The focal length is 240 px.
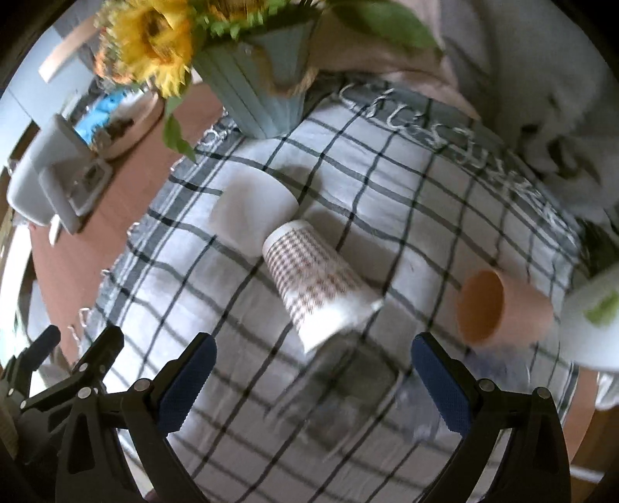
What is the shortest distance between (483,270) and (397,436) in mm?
178

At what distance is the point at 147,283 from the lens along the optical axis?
0.23 meters

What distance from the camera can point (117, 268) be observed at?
0.24 meters

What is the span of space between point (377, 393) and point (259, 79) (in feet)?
1.05

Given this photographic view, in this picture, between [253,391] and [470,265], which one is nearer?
[253,391]

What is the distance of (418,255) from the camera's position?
22.6cm

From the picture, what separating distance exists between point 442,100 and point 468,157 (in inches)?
3.44

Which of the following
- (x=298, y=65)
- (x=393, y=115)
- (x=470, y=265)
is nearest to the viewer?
(x=298, y=65)

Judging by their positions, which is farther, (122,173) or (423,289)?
(122,173)

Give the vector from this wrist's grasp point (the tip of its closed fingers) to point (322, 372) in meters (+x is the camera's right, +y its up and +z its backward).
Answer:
(0.008, -0.060, -0.072)

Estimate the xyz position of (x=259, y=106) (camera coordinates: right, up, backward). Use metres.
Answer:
(-0.059, 0.177, -0.218)

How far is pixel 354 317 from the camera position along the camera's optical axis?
0.15 meters

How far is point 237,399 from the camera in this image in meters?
0.20

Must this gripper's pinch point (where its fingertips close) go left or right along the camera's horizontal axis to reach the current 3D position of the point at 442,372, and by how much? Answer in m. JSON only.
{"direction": "right", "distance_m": 0.048}

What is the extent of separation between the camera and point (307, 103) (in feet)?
0.91

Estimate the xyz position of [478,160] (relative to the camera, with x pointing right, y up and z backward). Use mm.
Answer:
(221, 141, -239)

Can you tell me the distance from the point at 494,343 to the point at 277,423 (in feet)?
0.67

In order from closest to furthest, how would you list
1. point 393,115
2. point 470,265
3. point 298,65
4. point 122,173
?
point 298,65
point 470,265
point 393,115
point 122,173

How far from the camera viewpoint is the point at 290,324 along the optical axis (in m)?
0.21

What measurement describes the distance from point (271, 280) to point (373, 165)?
0.578 ft

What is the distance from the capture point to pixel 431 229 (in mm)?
234

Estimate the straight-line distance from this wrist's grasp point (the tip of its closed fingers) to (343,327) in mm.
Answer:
29

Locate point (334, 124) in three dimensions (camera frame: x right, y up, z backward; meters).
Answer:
(0.028, 0.190, -0.280)

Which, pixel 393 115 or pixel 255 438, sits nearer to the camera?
pixel 255 438

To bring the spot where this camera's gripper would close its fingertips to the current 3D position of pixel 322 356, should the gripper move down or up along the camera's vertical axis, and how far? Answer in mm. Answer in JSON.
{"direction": "down", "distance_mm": 46}

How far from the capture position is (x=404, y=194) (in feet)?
0.81

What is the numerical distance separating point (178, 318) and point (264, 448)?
0.16 meters
